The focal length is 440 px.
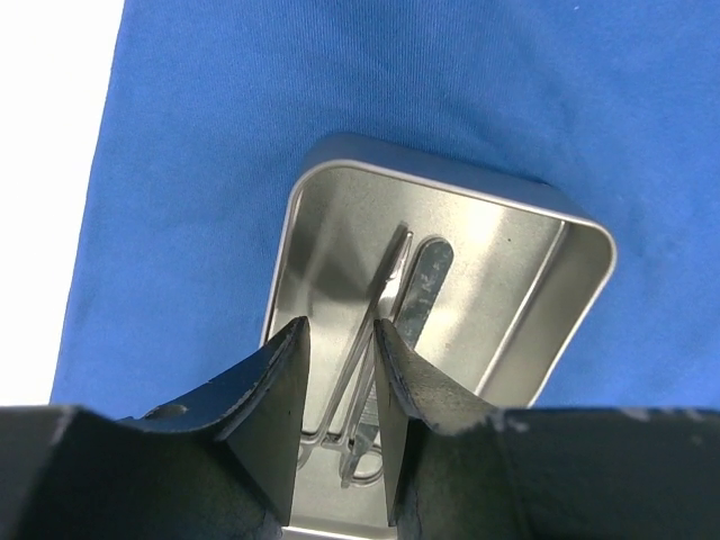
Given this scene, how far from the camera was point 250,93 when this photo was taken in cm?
12.1

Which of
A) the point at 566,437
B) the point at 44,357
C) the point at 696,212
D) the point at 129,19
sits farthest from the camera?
the point at 44,357

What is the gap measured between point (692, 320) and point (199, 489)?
17.8 centimetres

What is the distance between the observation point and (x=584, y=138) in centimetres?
12.8

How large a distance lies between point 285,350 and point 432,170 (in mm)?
59

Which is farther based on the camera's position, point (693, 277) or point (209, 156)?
point (693, 277)

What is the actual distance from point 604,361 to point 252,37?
0.542 feet

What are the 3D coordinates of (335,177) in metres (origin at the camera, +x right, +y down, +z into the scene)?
(-0.007, -0.029, 0.133)

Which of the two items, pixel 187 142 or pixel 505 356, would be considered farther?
pixel 505 356

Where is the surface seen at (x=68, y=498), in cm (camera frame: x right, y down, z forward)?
(-2.2, 1.7, 3.3)

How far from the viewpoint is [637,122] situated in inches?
4.97

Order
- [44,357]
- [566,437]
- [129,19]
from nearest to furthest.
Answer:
[566,437] < [129,19] < [44,357]

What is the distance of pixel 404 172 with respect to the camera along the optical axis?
10.8 cm

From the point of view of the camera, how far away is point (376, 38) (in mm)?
115

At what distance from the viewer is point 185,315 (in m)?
0.157

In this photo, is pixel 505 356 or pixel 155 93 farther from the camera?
pixel 505 356

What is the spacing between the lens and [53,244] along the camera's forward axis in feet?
0.477

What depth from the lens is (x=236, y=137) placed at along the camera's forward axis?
0.416 ft

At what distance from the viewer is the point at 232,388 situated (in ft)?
0.281

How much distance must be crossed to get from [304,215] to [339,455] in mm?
114

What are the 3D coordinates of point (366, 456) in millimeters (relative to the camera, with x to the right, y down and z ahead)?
(4, 81, 197)

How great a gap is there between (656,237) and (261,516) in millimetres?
144

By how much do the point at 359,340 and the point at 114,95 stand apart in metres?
0.109

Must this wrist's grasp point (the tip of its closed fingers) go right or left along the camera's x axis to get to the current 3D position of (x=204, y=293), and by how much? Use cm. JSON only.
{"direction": "left", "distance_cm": 4.8}

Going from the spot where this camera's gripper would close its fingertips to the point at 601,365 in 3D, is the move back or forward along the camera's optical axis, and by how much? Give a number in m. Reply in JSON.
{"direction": "forward", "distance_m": 0.021}

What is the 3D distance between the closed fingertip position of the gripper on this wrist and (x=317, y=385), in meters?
0.039

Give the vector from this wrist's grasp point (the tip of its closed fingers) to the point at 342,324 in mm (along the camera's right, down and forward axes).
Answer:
(0, 1, 11)
